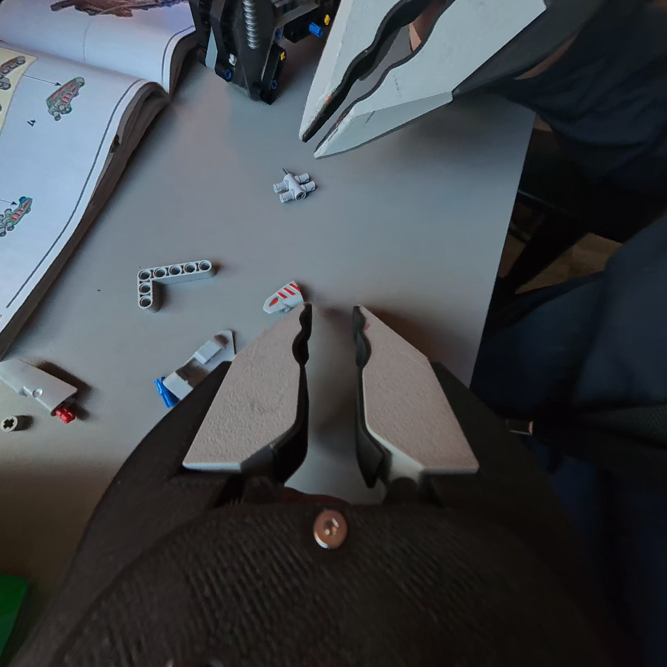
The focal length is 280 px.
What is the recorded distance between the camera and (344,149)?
13.6cm

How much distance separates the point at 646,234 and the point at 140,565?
0.901 feet

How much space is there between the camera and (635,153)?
23.1 cm

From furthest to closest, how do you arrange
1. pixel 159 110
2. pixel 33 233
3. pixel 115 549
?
1. pixel 159 110
2. pixel 33 233
3. pixel 115 549

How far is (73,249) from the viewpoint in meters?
0.163

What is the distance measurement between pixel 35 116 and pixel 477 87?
9.72 inches

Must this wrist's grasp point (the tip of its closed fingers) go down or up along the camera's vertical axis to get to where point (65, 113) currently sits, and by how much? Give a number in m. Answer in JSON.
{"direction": "up", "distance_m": 0.117}

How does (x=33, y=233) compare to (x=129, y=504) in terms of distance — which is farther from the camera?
(x=33, y=233)

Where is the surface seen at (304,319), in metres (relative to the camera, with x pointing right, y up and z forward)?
(-0.012, 0.006, 0.119)

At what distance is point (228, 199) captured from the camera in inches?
7.03

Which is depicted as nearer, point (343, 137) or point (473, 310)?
point (343, 137)

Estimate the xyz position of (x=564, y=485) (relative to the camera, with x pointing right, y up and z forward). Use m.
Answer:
(0.119, -0.078, 0.144)

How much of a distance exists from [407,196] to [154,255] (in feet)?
0.534

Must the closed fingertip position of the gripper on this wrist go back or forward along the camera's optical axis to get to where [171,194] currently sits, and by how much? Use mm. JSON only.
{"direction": "forward", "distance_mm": 25}

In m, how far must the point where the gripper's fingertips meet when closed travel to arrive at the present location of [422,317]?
0.054

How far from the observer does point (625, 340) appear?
142 millimetres

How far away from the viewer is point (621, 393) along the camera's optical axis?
0.137m

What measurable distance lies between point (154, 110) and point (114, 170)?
5.3 centimetres

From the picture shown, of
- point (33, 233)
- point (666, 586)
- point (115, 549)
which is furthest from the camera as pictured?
point (33, 233)

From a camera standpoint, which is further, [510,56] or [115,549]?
[510,56]

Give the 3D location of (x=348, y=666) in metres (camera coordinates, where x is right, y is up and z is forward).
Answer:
(0.002, -0.044, 0.037)

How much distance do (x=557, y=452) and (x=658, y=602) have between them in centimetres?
5.8

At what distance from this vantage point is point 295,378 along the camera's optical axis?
0.287 ft

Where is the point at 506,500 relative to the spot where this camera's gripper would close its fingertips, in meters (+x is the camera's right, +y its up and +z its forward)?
(0.036, -0.049, -0.095)

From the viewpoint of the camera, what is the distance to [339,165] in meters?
0.191

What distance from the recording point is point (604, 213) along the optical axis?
28.4cm

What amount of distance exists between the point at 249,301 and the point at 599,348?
0.195 meters
